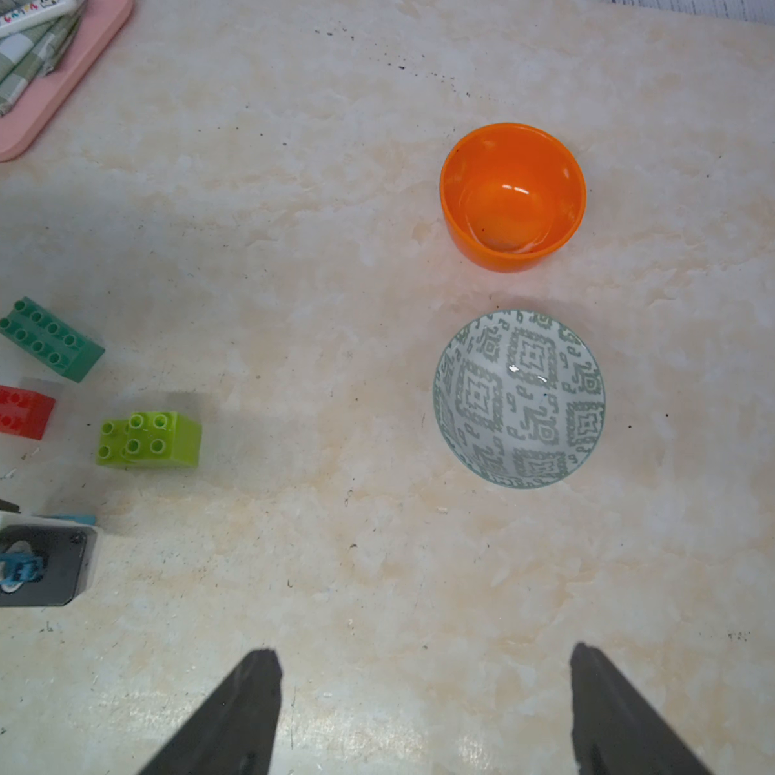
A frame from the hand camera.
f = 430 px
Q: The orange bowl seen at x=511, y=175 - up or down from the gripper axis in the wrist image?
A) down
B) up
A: B)
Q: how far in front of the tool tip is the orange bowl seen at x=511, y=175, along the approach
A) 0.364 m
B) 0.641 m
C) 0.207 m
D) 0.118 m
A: A)
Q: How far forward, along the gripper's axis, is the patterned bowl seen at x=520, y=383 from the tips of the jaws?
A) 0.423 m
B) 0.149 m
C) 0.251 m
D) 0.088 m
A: C)
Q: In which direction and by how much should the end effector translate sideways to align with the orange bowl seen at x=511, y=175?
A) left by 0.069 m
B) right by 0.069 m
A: B)
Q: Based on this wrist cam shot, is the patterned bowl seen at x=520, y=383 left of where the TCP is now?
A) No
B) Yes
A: A)
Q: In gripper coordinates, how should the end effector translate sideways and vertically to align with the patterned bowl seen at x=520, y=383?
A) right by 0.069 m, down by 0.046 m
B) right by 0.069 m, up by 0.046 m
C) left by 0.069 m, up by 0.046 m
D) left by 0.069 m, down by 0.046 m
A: A)
